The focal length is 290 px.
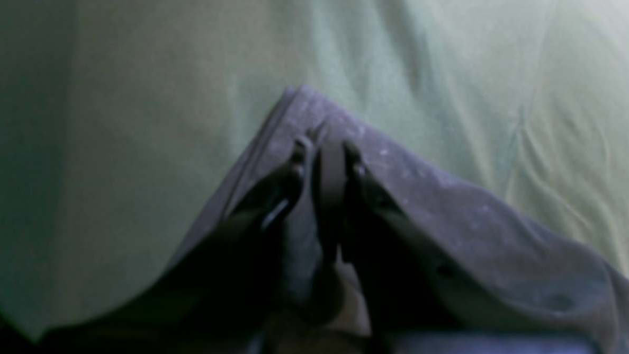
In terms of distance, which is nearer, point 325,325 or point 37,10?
point 325,325

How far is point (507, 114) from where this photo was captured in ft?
0.680

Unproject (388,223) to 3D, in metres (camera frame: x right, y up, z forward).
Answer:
(0.021, -0.013, 0.079)

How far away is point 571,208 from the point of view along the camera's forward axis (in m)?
0.199

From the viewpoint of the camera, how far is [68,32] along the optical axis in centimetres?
16.3

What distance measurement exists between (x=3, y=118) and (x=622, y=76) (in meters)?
0.447

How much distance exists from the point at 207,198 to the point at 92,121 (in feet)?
0.240

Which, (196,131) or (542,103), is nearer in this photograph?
(196,131)

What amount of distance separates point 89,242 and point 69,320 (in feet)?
0.112

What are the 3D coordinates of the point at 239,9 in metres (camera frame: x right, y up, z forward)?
(-0.049, 0.110, 0.189)

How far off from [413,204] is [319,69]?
4.11 inches

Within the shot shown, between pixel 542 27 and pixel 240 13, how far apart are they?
0.826 feet

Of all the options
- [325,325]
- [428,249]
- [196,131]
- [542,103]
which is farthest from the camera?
[542,103]

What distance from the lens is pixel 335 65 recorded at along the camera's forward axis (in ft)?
0.628

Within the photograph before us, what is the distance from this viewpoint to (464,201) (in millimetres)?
167

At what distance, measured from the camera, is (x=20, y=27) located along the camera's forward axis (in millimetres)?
159

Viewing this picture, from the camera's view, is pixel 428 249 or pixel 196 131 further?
pixel 196 131

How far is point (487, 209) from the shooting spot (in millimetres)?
168

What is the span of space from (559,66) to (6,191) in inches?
14.78

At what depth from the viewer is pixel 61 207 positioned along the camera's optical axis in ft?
0.454

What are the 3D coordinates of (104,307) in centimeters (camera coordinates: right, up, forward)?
(-9.5, -5.9, 13.1)

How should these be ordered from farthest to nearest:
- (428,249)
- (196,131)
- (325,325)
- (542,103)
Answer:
(542,103), (196,131), (325,325), (428,249)

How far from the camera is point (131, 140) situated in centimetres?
15.3
